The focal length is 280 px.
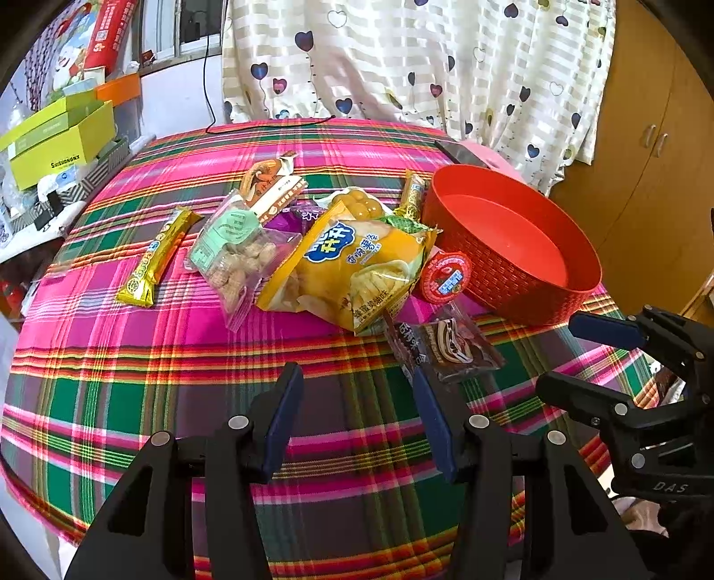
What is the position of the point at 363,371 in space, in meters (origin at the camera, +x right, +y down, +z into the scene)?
(0.005, 0.047, 0.173)

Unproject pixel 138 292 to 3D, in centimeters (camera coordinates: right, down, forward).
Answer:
(-17.3, -0.5, 16.9)

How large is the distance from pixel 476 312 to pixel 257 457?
202mm

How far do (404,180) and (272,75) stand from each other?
49.4cm

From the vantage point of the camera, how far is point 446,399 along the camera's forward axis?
88 millimetres

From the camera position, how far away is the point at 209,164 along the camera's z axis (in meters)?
0.35

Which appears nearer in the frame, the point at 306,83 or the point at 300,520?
the point at 300,520

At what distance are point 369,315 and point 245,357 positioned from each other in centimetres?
8.7

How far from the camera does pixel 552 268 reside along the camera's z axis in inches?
10.49

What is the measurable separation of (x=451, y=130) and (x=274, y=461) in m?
0.95

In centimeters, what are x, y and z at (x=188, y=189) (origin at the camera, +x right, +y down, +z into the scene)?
(-22.2, -14.6, 29.5)

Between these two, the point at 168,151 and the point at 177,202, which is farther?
the point at 168,151

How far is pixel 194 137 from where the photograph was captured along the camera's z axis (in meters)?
0.45

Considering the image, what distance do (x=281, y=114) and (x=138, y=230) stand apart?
513 mm

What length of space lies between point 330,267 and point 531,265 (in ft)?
0.77

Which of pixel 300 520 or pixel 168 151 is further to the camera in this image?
pixel 168 151

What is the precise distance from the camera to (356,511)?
0.383 feet

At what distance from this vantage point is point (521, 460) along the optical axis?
0.06 metres

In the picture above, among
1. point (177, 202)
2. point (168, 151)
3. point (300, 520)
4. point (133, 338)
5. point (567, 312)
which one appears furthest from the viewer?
point (168, 151)

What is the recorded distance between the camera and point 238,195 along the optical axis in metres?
0.20

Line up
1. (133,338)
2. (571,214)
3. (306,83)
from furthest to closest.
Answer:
(571,214) > (306,83) > (133,338)

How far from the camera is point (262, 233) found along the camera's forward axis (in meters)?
0.18

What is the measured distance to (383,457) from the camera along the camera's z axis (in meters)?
0.14
